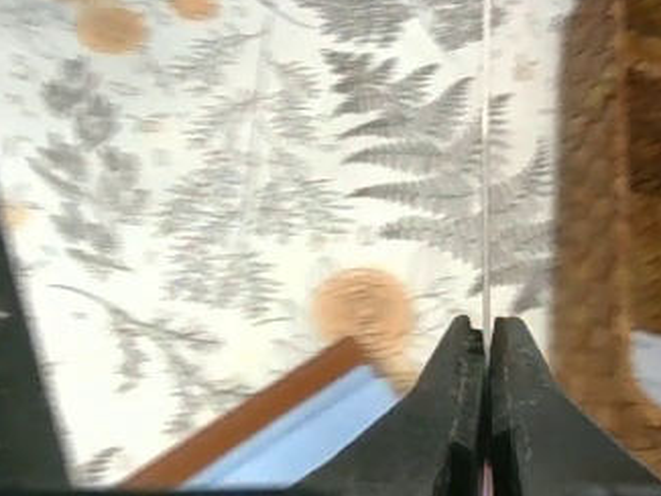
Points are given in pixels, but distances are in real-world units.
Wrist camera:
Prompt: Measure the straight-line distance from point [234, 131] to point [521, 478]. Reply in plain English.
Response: ~32.3 centimetres

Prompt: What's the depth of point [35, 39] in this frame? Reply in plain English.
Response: The camera is 40.1 centimetres from point [35, 39].

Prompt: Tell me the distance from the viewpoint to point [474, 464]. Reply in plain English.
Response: It's 8.8 centimetres away.

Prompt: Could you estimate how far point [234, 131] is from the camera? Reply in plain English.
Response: About 38.8 centimetres.

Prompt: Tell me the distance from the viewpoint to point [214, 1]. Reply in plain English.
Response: About 42.6 centimetres.

